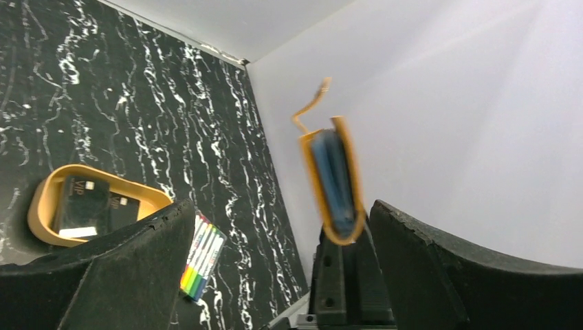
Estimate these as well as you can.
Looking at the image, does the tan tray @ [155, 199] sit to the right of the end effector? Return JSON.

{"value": false}

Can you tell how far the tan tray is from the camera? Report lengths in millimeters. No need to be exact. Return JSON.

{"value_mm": 501}

